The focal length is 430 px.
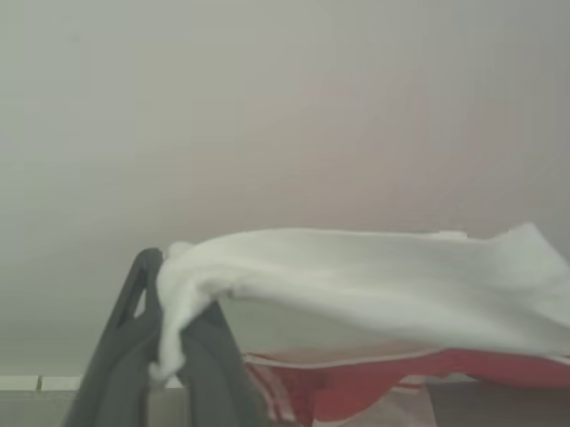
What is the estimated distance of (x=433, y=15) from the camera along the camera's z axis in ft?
1.006

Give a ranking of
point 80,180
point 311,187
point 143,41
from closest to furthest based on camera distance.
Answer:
1. point 143,41
2. point 80,180
3. point 311,187

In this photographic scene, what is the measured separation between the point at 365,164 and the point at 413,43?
0.088 m

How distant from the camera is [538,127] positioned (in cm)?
36.1

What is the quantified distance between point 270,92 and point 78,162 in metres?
0.149

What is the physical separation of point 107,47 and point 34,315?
0.256 m

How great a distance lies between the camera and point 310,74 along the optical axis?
302 mm

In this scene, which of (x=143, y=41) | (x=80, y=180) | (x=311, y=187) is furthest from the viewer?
(x=311, y=187)

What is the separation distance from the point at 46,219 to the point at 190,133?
13.9 centimetres

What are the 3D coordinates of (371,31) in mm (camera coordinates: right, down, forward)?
(55, -120, 300)

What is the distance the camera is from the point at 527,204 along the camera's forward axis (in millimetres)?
397

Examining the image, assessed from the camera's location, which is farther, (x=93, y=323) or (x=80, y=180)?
(x=93, y=323)

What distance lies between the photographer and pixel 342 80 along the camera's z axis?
0.309m

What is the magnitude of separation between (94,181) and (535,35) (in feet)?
1.074

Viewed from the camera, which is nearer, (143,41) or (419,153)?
(143,41)

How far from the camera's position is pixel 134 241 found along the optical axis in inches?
13.33

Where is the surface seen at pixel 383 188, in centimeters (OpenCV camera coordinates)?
(7.5, -2.0, 35.9)

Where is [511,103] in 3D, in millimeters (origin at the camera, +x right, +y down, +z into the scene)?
(160, -79, 347)

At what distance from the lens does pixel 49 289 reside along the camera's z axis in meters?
0.346

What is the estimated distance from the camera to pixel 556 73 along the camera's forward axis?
1.130 ft

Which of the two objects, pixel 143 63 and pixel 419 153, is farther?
pixel 419 153

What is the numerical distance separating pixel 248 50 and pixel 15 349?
0.357 meters

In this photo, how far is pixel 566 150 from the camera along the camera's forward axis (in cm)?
37.7
